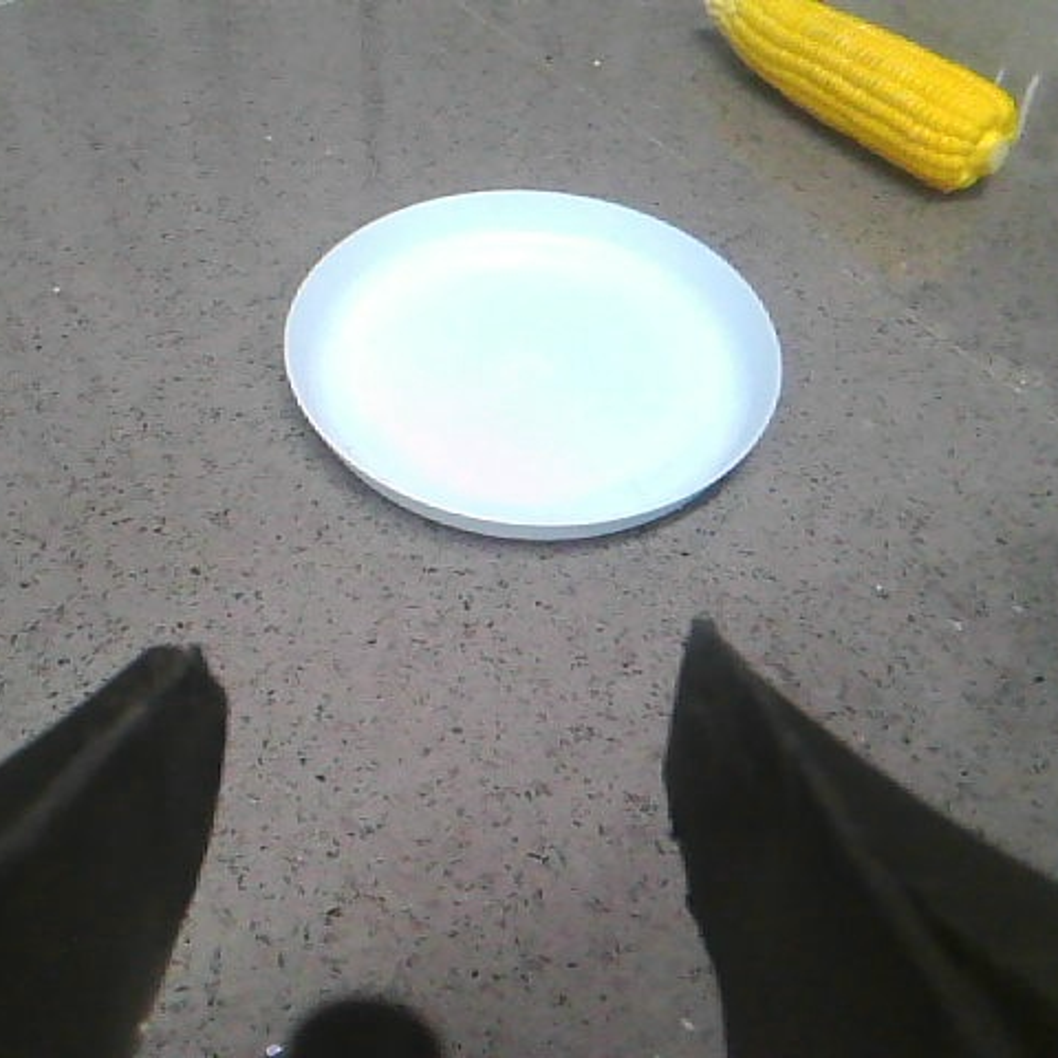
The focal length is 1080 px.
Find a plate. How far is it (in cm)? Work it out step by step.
Pixel: (534, 355)
Endpoints: (285, 365), (781, 365)
Span in the image = 781 - 285 = 496 px
Real span ≈ 17.9 cm
Depth = focal length · real span / span in the image = 1080 · 17.9 / 496 = 39.0 cm
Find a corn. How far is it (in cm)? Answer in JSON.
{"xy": [869, 84], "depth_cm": 49.9}
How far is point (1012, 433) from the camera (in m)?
0.394
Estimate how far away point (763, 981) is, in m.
0.092
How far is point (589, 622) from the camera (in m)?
0.338
